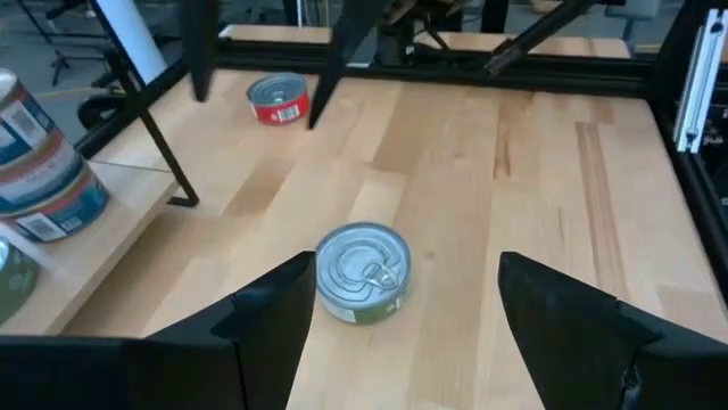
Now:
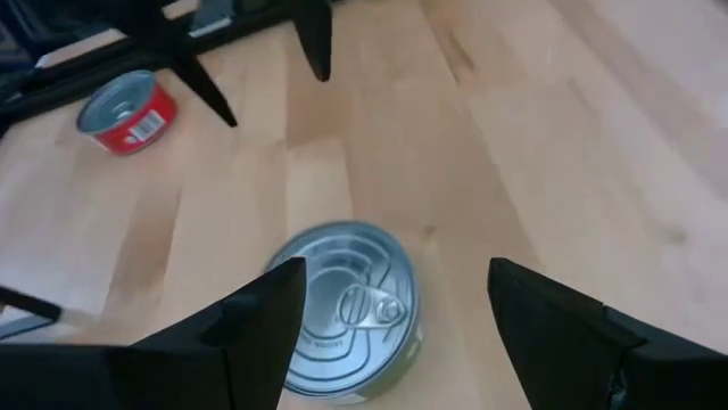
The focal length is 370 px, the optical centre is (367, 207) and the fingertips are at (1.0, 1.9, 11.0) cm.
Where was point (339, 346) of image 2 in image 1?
[355, 286]
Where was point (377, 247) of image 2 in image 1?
[398, 248]
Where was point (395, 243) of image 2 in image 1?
[408, 251]
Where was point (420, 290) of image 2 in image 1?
[409, 281]
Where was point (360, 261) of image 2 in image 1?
[385, 251]
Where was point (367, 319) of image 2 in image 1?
[375, 280]
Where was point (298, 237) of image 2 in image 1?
[356, 224]
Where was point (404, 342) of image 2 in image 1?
[388, 299]
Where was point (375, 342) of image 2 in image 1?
[374, 292]
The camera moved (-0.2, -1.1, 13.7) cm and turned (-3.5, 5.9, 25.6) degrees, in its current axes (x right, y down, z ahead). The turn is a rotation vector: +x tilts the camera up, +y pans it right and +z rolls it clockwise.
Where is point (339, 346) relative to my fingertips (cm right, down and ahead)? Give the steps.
In image 1: (355, 286)
Lens distortion: small
Corrected for the turn = (355, 286) rotated by (3.5, -5.9, -25.6) degrees = (348, 269)
Parallax in y = 269 - 346 = -77 px
Pixels from centre = 269 - 207 = 62 px
Depth = (focal length · move down - pixels from centre · move ahead) / parallax = (370 · (-1.1) - 62 · 13.7) / (-77) = (-407 - 849.4) / (-77) = -1256.4 / (-77) = 16.3 cm
Right of the camera = (x - centre x) · depth / focal length = (339 - 367) · 16.3 / 370 = -1.2 cm
Down from the camera = (y - centre y) · depth / focal length = (346 - 207) · 16.3 / 370 = 6.1 cm
From the fingertips = (right, down, depth) - fingertips = (-1.2, 6.1, 16.3) - (1.0, 1.9, 11.0) = (-2.2, 4.2, 5.3) cm
Between the fingers? no
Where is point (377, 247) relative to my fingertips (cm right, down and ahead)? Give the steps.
In image 1: (398, 248)
Lens distortion: small
Corrected for the turn = (398, 248) rotated by (3.5, -5.9, -25.6) degrees = (371, 217)
Parallax in y = 217 - 247 = -30 px
Pixels from centre = 217 - 207 = 10 px
Depth = (focal length · move down - pixels from centre · move ahead) / parallax = (370 · (-1.1) - 10 · 13.7) / (-30) = (-407 - 137) / (-30) = -544 / (-30) = 18.1 cm
Right of the camera = (x - centre x) · depth / focal length = (377 - 367) · 18.1 / 370 = 0.5 cm
Down from the camera = (y - centre y) · depth / focal length = (247 - 207) · 18.1 / 370 = 2.0 cm
From the fingertips = (right, down, depth) - fingertips = (0.5, 2.0, 18.1) - (1.0, 1.9, 11.0) = (-0.5, 0.1, 7.1) cm
Between the fingers? no
